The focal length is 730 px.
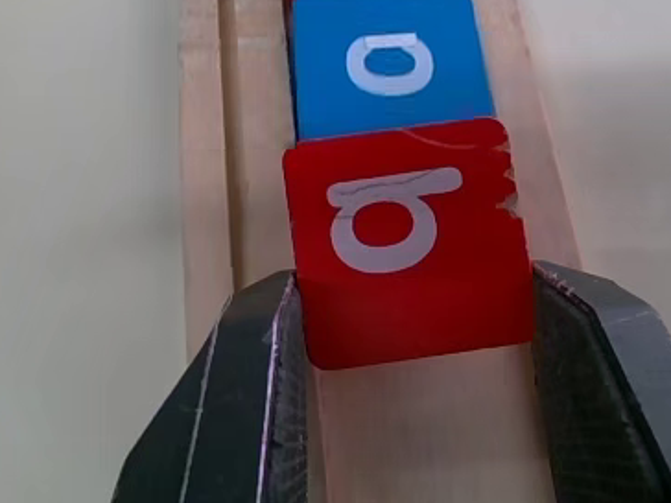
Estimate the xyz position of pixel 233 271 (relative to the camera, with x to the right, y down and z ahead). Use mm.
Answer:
(-16, 3, 111)

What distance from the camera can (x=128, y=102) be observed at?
0.411 feet

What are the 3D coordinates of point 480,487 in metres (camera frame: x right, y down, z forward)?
(0.020, 0.032, 0.099)

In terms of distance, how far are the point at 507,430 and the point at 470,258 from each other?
0.086 feet

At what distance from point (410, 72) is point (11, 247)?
70 millimetres

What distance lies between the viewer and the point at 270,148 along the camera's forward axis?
0.385 feet

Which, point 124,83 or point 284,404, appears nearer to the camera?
point 284,404

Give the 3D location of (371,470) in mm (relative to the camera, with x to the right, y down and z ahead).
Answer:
(5, 30, 100)

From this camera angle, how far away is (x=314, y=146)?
0.328ft

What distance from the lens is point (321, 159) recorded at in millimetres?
99

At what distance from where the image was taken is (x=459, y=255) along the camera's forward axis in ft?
0.309

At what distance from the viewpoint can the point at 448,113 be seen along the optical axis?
0.113m

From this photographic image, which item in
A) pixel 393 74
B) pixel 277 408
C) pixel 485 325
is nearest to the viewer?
pixel 277 408

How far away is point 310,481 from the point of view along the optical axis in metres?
0.101

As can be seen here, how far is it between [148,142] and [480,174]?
0.189ft

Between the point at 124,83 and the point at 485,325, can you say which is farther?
the point at 124,83

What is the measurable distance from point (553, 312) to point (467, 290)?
12mm

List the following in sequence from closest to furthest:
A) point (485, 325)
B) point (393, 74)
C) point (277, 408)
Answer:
point (277, 408), point (485, 325), point (393, 74)

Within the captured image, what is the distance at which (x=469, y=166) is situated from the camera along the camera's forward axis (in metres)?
0.098

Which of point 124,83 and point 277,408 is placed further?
point 124,83

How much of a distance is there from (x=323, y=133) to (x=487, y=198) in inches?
1.16

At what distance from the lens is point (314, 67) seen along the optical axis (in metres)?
0.116

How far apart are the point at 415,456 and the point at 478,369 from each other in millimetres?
16
